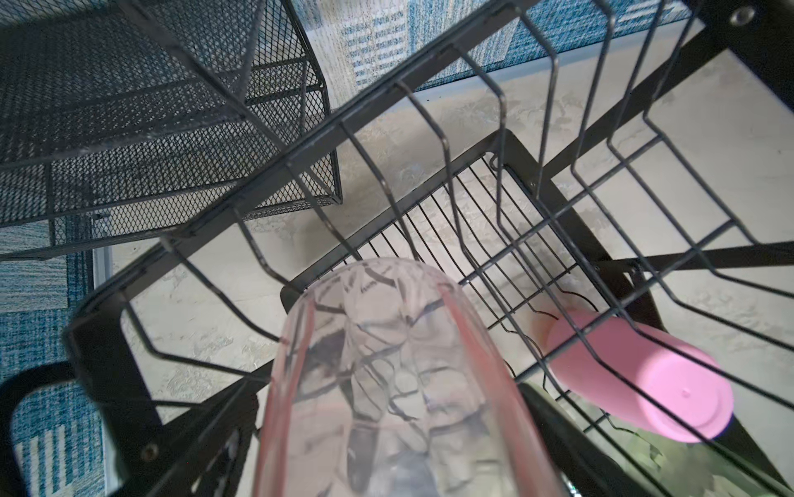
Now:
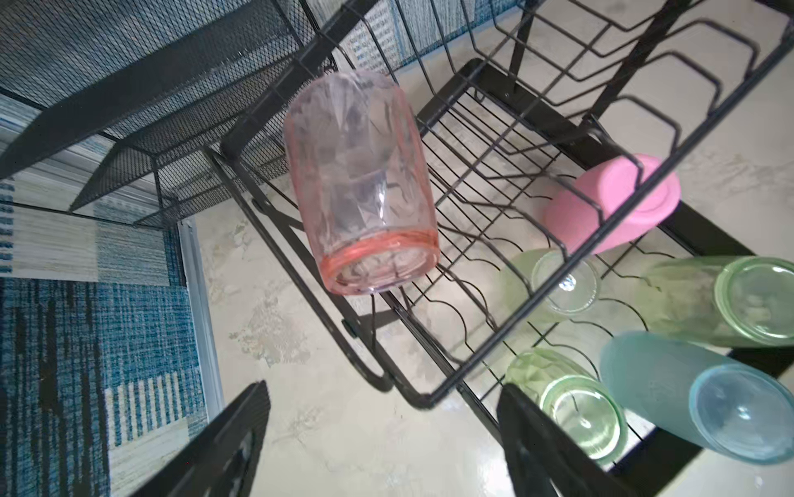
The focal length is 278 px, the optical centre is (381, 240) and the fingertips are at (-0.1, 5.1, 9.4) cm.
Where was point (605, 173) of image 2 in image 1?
[650, 362]
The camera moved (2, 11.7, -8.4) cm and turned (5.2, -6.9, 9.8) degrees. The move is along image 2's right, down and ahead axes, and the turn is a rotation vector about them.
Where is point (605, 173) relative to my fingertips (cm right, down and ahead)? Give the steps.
Same point in image 1: (650, 362)
Lens distortion: small
With the camera's turn undone = (650, 362) rotated by (-5.2, 6.9, -9.8) degrees = (762, 353)
Shift in y = 353 - 173 = 180 px
Pixels from centre = 353 - 240 = 113 px
Depth = (focal length × move down - pixels from centre × move ahead) / shift = (278 × 11.7 - 113 × (-8.4)) / 180 = (3252.6 - (-949.2)) / 180 = 4201.8 / 180 = 23.3 cm
Right of the camera ≈ 18.9 cm
Down from the camera ≈ -5.2 cm
Offset = (right, down, depth) - fingertips = (18.9, -5.2, 23.3) - (-0.1, 5.1, 9.4) = (19.0, -10.3, 13.9) cm
Between the fingers? no
